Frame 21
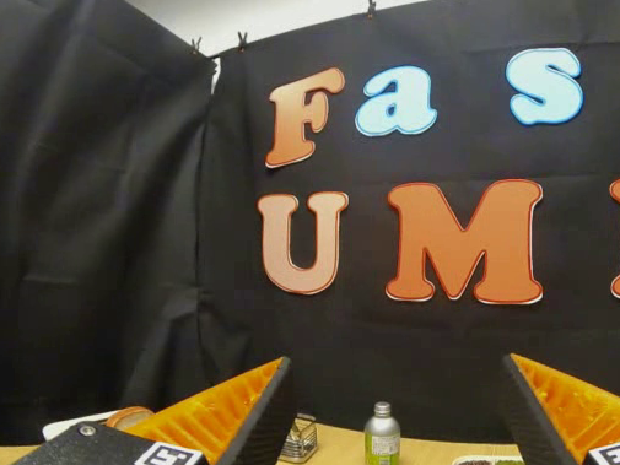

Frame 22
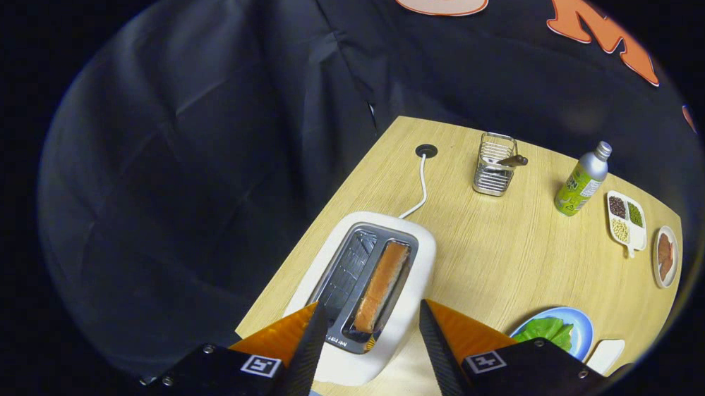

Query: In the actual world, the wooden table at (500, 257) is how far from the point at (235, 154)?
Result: 726mm
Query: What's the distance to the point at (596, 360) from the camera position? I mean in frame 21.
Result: 661mm
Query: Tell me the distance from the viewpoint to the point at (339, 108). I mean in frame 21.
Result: 1129mm
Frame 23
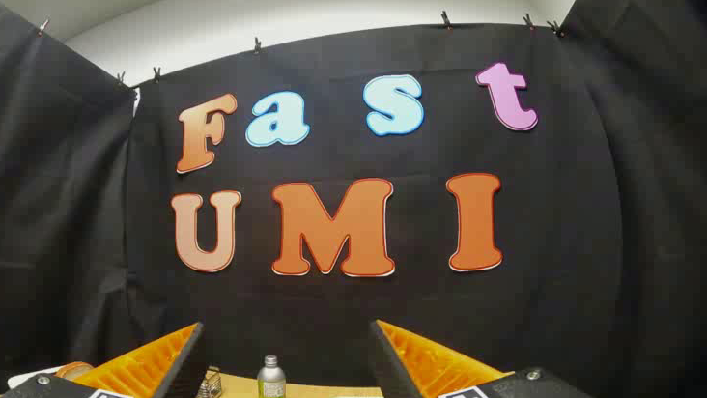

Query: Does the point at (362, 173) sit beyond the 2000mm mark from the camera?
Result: no
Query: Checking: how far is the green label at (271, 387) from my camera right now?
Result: 545mm
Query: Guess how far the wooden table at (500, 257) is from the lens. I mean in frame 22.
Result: 326mm
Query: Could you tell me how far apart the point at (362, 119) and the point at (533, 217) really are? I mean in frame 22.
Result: 740mm
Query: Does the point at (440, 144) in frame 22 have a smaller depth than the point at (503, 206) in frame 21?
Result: yes
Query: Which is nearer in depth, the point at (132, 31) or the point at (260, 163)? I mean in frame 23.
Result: the point at (260, 163)
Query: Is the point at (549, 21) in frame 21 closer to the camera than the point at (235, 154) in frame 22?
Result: no
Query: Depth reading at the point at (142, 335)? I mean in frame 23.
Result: 952mm
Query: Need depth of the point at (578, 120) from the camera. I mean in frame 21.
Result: 742mm
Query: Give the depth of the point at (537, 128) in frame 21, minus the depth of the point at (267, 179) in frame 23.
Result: -202mm
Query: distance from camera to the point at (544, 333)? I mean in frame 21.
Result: 735mm
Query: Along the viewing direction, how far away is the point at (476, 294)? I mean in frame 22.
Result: 301mm
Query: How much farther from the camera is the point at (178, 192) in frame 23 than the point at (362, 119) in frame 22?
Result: 180mm
